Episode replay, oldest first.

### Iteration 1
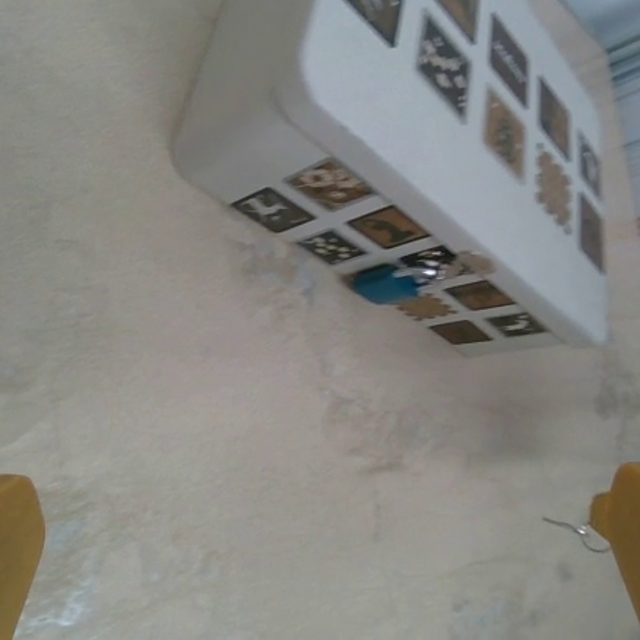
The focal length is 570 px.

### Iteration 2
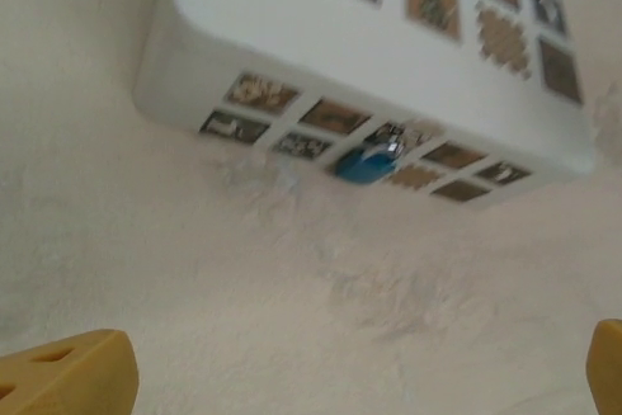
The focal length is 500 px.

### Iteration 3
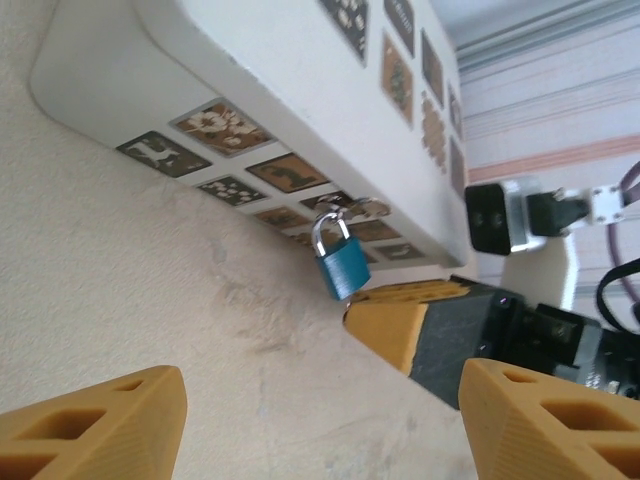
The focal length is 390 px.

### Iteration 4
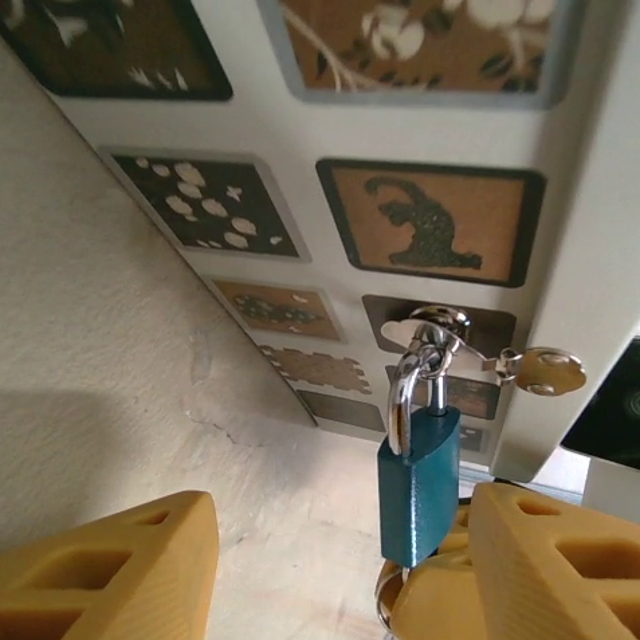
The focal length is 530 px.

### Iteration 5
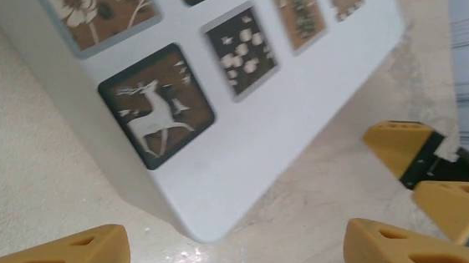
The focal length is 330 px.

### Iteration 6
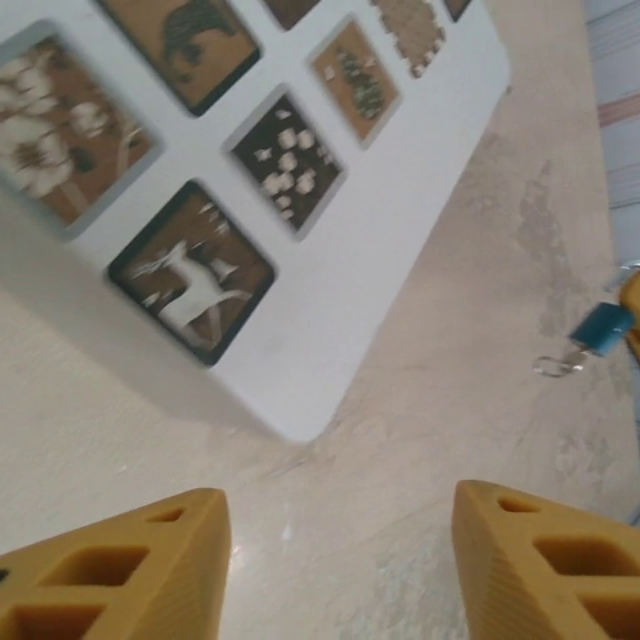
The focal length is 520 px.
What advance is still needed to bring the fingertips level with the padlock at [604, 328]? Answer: roughly 15.3 centimeters
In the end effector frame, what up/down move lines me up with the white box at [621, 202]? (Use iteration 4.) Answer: 5.8 centimeters up
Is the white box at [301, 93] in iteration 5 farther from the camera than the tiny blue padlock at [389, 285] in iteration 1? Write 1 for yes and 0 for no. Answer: 0
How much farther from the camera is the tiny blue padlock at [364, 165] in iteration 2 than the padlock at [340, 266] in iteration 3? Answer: 7.5 centimeters
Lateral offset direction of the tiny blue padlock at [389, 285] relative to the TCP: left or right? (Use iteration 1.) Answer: right
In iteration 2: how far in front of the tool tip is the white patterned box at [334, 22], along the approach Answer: roughly 14.7 centimeters
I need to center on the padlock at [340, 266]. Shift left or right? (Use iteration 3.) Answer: right
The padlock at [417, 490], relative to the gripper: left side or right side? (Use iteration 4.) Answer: right
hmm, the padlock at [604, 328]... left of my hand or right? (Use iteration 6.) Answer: right
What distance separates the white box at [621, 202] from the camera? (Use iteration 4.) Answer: roughly 5.9 centimeters
